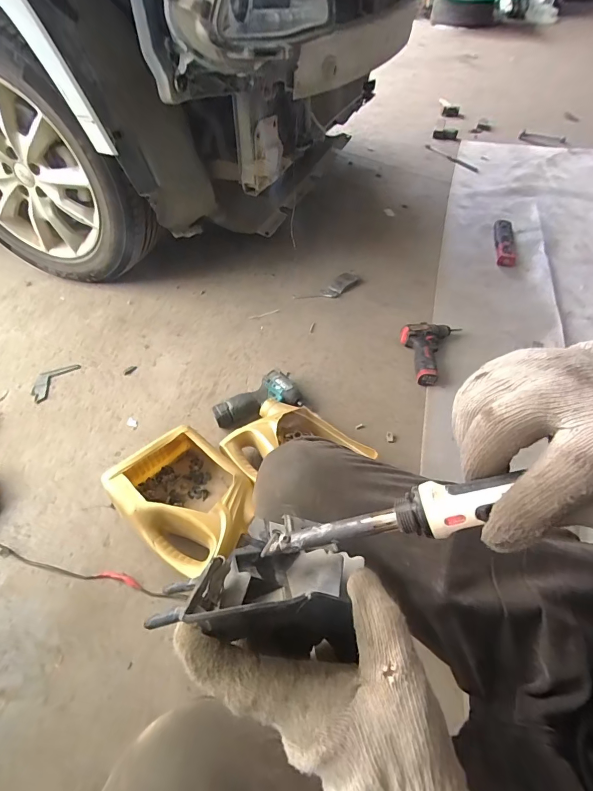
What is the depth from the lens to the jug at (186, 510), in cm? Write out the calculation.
Edge pixels: (135, 452), (233, 549)
True span across the view ≈ 27.2 cm
Apparent span = √((233 − 135)² + (549 − 452)²) = 138 px
Focal length ≈ 380 px
Distance from the camera = focal length × true span / apparent span = 380 × 27.2 / 138 = 74.9 cm
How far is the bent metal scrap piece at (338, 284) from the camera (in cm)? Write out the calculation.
Edge pixels: (322, 296), (357, 275)
True span across the view ≈ 13.8 cm
Apparent span = √((357 − 322)² + (296 − 275)²) = 41 px
Distance from the camera = focal length × true span / apparent span = 380 × 13.8 / 41 = 127.9 cm
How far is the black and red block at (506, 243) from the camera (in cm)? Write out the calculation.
Edge pixels: (502, 219), (507, 268)
True span across the view ≈ 18.2 cm
Apparent span = √((507 − 502)² + (268 − 219)²) = 49 px
Distance from the camera = focal length × true span / apparent span = 380 × 18.2 / 49 = 141.1 cm
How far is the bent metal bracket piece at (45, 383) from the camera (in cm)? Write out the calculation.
Edge pixels: (35, 403), (78, 364)
True span across the view ≈ 15.9 cm
Apparent span = √((78 − 35)² + (403 − 364)²) = 58 px
Distance from the camera = focal length × true span / apparent span = 380 × 15.9 / 58 = 104.2 cm
